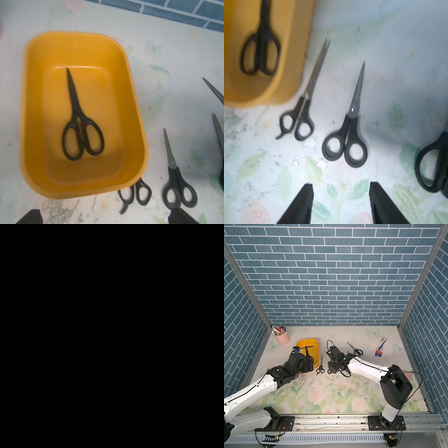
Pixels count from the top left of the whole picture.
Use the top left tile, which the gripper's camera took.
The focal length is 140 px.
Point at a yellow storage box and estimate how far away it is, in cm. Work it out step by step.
Position in the image: (30, 127)
Edges: (20, 115), (140, 115)
Size in the image = 140 - 20 = 120 px
Physical size ≈ 16.3 cm
Depth = focal length * physical size / size in the image = 140 * 16.3 / 120 = 19.0 cm
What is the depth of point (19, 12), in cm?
31.3
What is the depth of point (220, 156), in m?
0.289
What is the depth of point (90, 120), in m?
0.251
